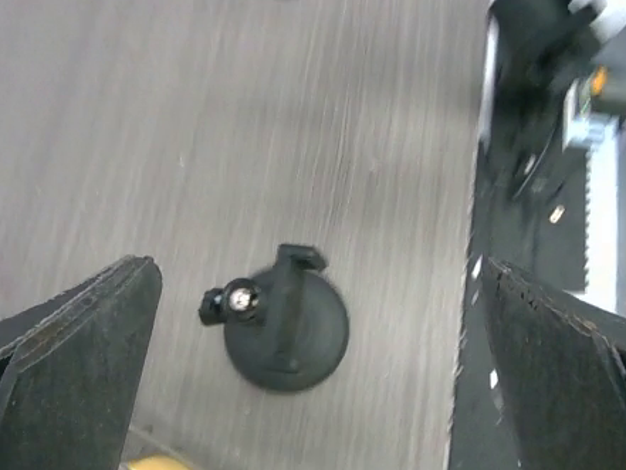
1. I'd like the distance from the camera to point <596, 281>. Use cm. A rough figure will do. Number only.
49
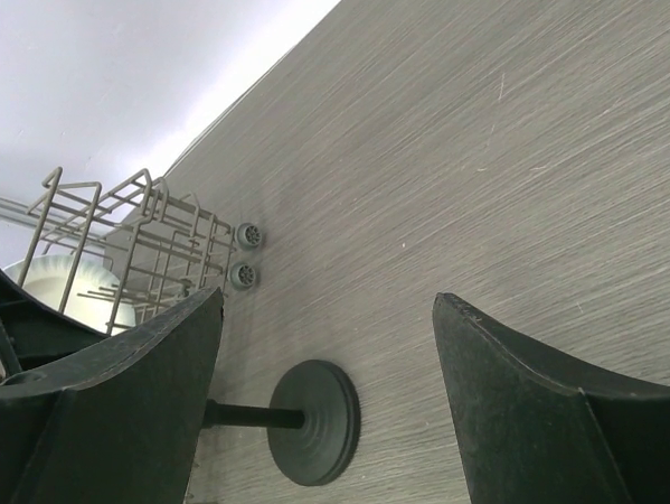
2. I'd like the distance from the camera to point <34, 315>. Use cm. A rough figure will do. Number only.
26
